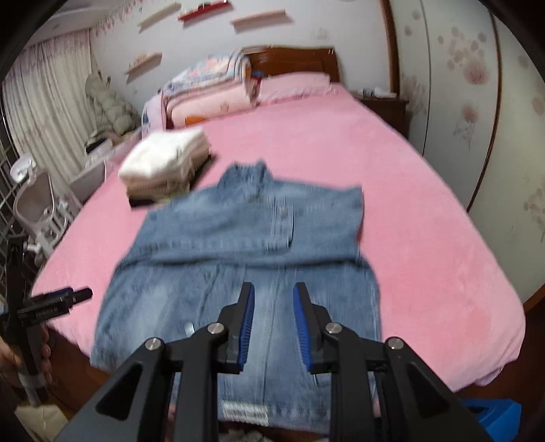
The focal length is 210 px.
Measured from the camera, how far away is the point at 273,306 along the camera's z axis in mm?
291

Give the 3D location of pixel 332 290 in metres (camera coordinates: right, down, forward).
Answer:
(0.085, 0.081, 0.285)

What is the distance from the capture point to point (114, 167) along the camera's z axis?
1172 millimetres

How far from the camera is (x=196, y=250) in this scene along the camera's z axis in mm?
402

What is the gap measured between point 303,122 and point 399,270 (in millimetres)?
850

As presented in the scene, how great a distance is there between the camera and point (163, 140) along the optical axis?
648 mm

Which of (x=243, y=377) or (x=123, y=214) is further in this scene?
(x=123, y=214)

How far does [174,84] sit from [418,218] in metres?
1.637

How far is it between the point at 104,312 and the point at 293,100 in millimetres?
1604

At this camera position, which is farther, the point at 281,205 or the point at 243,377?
the point at 281,205

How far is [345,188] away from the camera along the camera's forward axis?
47.2 cm

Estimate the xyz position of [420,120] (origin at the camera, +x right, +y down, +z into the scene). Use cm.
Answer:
(123.5, -96.0, 122.7)

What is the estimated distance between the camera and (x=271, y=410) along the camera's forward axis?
20.4 cm

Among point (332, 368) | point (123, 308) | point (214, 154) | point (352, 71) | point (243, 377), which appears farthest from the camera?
point (352, 71)

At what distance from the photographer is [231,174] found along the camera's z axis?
593 mm

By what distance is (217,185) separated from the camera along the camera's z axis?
59.0cm

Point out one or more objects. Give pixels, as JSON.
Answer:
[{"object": "white chair", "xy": [34, 203]}]

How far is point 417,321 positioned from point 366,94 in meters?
1.822
